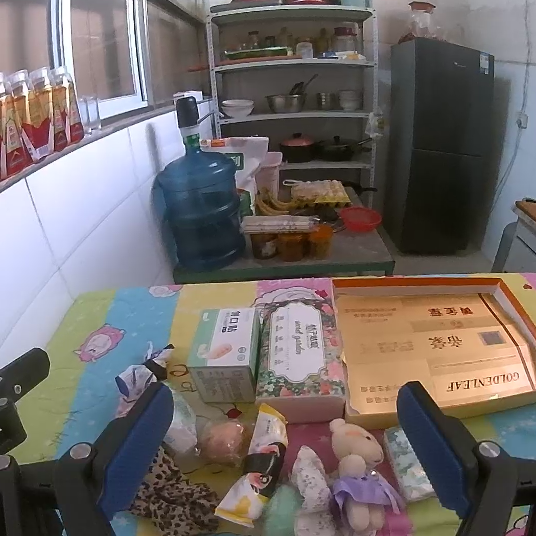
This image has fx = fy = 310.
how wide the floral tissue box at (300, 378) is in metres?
0.084 m

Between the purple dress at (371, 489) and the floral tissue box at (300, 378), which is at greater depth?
the floral tissue box

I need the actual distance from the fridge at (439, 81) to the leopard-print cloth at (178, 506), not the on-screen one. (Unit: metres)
2.089 m

